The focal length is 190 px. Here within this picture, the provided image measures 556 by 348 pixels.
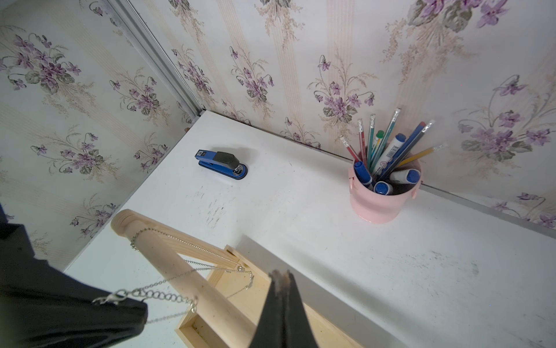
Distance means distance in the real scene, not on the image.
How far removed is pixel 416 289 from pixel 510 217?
8.27 inches

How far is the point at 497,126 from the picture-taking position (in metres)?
0.263

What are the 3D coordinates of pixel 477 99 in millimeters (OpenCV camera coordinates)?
(257, -88, 253)

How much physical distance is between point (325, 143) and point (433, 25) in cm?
28.0

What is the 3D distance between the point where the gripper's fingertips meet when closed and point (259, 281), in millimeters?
309

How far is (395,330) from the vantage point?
0.291 metres

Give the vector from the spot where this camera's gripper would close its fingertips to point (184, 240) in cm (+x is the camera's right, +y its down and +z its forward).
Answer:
(-12.2, 2.9, 15.2)

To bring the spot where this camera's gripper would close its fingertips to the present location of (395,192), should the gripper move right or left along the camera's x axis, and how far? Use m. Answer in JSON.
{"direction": "right", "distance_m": 0.186}

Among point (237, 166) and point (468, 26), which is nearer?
point (468, 26)

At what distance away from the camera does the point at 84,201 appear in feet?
1.799

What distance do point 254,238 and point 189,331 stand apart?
0.595 ft

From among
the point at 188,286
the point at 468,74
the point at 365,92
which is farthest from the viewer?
the point at 365,92

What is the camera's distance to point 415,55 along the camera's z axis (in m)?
0.254

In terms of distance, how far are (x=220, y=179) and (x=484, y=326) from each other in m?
0.536

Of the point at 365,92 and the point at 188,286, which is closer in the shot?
the point at 188,286

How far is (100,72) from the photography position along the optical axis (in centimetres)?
49.0

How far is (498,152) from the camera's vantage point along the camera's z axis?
0.936ft

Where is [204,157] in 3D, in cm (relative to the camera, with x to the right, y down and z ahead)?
(-19.6, -3.8, 50.7)

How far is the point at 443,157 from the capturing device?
1.110ft

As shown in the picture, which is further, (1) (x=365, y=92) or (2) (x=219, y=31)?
(2) (x=219, y=31)

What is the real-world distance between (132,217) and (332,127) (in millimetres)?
378

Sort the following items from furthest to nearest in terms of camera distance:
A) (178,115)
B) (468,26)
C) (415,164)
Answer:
1. (178,115)
2. (415,164)
3. (468,26)

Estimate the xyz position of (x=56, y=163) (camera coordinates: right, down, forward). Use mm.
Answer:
(-550, -22, 480)

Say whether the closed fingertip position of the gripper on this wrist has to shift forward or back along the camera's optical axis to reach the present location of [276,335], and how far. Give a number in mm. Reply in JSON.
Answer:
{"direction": "back", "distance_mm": 34}

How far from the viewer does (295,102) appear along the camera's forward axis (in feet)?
1.425

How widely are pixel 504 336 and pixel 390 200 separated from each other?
22.3 cm

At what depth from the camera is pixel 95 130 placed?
0.520 meters
